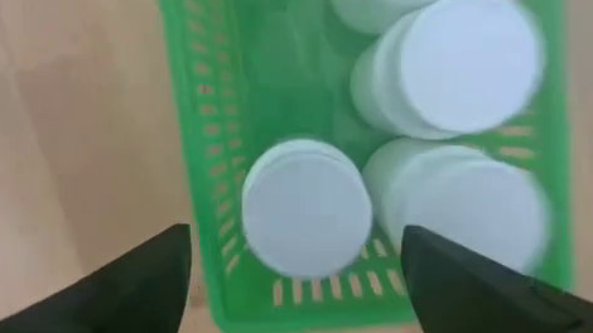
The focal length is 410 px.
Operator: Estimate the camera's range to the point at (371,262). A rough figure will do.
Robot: Approx. 0.15 m.
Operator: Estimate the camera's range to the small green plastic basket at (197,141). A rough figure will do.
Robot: Approx. 0.12 m.
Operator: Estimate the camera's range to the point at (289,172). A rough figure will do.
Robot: Approx. 0.11 m.
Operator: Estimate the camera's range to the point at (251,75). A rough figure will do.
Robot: Approx. 0.18 m.
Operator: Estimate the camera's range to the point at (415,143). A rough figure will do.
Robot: Approx. 0.15 m.
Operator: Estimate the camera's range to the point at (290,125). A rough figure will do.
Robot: Approx. 0.18 m.
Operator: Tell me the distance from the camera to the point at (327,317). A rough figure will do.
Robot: Approx. 0.14 m.
